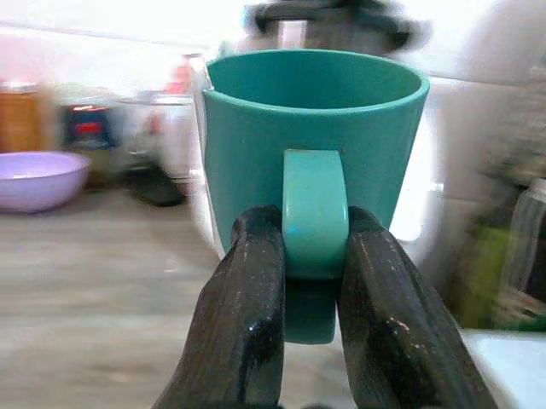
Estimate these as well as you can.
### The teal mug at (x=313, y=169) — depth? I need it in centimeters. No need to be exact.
about 9 cm

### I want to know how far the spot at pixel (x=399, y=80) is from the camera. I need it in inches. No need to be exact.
about 5 in

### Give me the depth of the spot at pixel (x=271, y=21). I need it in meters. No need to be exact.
about 0.39 m

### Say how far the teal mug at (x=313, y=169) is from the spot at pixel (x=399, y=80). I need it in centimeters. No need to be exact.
about 7 cm

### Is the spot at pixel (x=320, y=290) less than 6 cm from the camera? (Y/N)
N

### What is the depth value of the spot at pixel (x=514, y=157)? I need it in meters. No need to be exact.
about 0.53 m

